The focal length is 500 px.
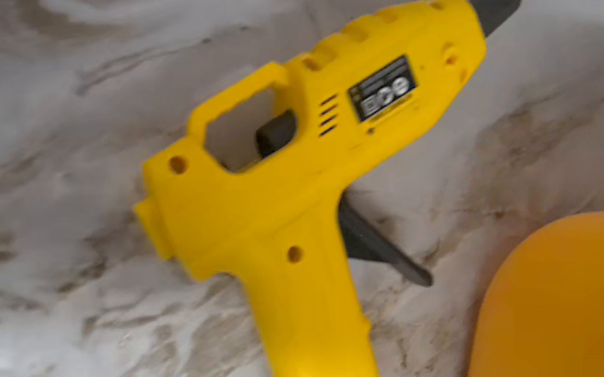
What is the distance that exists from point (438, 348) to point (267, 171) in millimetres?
98

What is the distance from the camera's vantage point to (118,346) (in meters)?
0.143

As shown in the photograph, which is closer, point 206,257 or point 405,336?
point 206,257

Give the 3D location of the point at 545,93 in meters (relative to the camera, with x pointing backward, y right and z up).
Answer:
(-0.206, 0.084, 0.028)

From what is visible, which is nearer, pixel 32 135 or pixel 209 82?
pixel 32 135

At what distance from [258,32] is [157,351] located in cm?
9.7

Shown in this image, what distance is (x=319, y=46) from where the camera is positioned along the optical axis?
0.155 m

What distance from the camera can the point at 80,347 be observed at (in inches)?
5.46

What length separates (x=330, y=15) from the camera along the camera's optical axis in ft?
0.570

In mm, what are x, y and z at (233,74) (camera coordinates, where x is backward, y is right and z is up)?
(-161, -22, 31)

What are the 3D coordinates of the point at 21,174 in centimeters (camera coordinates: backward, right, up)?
(-13.5, -8.0, 0.4)

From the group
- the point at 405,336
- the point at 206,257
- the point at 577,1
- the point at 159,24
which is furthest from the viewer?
the point at 577,1

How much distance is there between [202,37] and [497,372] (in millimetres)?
136

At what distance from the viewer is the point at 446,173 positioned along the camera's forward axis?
0.190 meters

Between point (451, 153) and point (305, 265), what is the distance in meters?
0.075

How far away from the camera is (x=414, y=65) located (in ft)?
0.508

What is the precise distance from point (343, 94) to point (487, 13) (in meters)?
0.060

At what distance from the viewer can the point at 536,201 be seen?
0.205 m

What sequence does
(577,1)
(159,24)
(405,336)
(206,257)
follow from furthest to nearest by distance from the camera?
(577,1) > (405,336) > (159,24) > (206,257)

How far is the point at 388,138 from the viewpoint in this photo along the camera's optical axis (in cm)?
15.1

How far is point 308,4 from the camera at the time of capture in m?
0.171

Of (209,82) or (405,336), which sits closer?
(209,82)

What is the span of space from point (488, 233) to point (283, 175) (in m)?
0.094
